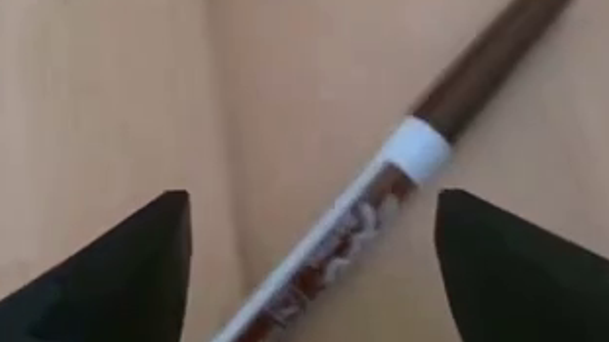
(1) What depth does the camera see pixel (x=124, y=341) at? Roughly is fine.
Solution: 3 in, roughly.
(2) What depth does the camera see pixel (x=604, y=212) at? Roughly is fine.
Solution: 5 in, roughly.
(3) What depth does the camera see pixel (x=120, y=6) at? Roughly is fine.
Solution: 6 in, roughly.
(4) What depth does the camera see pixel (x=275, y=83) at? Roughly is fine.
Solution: 6 in, roughly.
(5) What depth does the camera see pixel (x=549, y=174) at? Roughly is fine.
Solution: 5 in, roughly.
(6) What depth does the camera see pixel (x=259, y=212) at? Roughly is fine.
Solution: 5 in, roughly.
